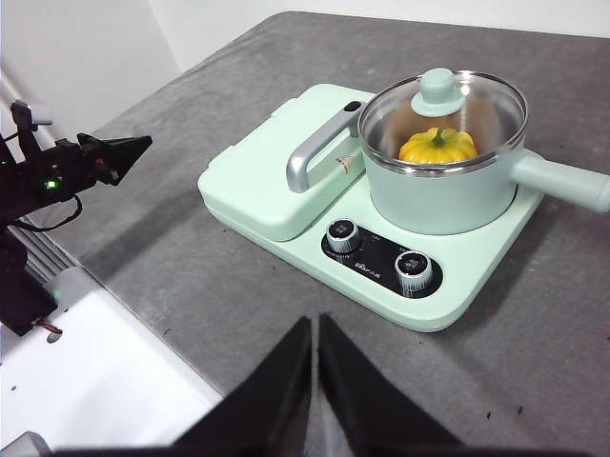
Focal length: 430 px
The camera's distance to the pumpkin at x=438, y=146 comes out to 43.9 centimeters.
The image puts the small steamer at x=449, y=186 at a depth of 38.6 centimeters.
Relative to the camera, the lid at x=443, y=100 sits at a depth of 39.5 centimeters.
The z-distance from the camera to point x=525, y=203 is 43.8 centimeters.
